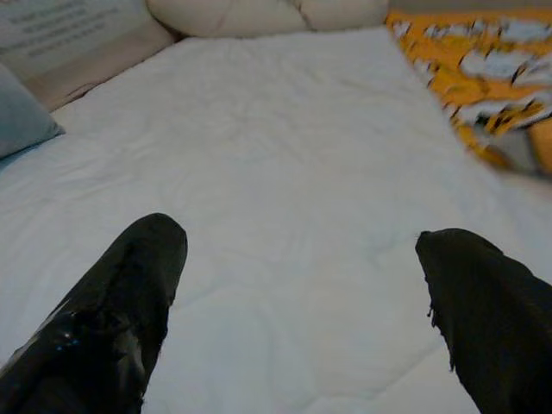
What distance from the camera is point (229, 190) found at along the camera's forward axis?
1.471 ft

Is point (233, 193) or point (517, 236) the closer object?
point (517, 236)

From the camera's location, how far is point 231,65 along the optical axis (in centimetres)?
87.9

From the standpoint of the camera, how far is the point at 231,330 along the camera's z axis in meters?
0.293

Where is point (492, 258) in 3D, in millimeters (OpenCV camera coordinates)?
(48, 12, 77)

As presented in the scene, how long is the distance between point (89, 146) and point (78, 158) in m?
0.042

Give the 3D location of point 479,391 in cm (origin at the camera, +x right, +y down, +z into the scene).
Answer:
(4.3, 3.8, 7.3)

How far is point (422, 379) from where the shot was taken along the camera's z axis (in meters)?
0.251

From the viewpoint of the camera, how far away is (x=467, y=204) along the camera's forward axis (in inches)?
14.99

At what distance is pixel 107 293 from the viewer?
0.064m

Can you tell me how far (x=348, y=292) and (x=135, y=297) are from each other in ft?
0.870

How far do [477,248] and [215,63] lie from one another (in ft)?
3.044

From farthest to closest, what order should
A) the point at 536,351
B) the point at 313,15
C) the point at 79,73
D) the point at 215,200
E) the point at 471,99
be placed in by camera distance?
the point at 313,15 > the point at 79,73 > the point at 471,99 > the point at 215,200 > the point at 536,351

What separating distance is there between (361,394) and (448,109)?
1.565 feet

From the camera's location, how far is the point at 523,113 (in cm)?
48.7

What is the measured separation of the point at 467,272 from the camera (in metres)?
0.079

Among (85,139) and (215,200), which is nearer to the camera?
(215,200)

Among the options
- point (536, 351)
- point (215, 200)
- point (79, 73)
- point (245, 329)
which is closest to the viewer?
point (536, 351)

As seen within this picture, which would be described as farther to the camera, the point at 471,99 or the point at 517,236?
the point at 471,99

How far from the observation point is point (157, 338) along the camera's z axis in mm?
78

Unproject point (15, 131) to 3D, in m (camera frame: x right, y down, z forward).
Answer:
(-0.408, -0.117, 0.552)

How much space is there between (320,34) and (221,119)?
0.606 m

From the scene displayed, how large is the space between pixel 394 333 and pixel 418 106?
1.439ft
